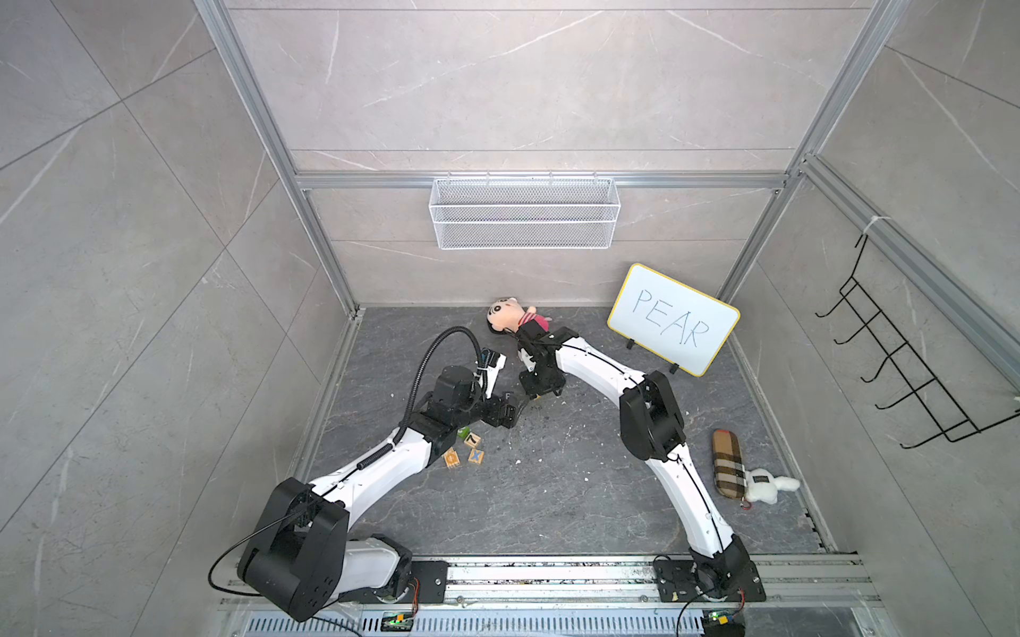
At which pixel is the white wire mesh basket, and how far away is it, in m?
(583, 221), 0.897 m
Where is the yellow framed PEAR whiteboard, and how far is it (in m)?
(691, 329), 1.019 m
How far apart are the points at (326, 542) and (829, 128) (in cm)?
118.6
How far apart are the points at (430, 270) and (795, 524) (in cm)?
110.2
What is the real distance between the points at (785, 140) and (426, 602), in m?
1.239
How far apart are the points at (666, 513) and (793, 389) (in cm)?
47.0
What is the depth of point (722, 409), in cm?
100.7
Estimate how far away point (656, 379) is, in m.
0.642
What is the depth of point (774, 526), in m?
0.823
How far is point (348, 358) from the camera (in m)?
1.117
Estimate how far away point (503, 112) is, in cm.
83.3
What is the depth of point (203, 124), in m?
0.688
